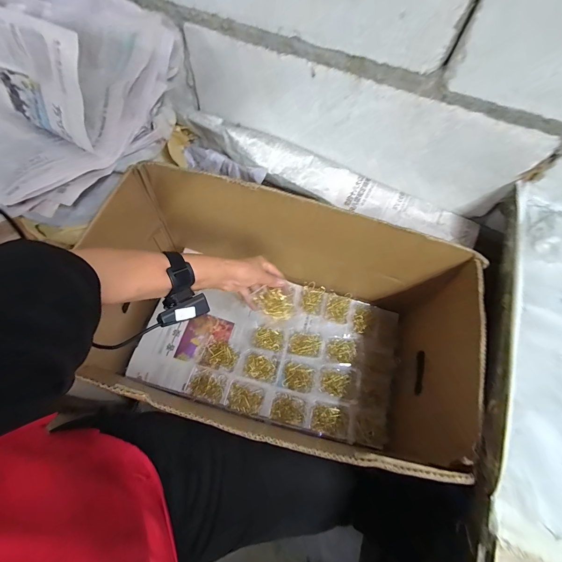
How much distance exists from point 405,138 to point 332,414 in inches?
21.38

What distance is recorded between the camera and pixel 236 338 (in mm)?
689

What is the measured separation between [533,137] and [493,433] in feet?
1.339

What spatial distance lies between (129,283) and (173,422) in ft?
0.741

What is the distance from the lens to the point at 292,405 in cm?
63.2

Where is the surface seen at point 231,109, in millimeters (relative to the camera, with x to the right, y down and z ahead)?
(-98, -337, 590)

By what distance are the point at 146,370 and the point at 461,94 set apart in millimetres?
724

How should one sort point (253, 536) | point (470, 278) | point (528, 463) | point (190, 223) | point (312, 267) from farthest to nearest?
point (312, 267) > point (190, 223) > point (470, 278) > point (253, 536) > point (528, 463)

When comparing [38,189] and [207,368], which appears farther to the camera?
[207,368]

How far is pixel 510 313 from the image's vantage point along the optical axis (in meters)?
0.414

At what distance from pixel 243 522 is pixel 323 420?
23.8 centimetres

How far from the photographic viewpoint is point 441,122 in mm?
460

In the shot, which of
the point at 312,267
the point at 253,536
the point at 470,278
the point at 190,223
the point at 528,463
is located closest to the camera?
the point at 528,463

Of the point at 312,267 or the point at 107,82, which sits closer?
the point at 107,82

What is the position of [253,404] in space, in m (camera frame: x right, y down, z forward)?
(-0.057, 0.256, 0.624)

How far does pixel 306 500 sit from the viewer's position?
0.459 m

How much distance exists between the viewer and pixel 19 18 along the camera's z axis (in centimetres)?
36.6

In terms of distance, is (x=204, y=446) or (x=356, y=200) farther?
(x=356, y=200)

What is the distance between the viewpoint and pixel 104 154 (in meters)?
0.457

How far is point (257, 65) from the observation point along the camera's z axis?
19.58 inches

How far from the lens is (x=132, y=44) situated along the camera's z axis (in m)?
0.450

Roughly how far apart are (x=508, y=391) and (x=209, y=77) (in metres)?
0.674

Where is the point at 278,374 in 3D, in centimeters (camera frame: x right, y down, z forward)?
(-0.6, 20.4, 65.7)
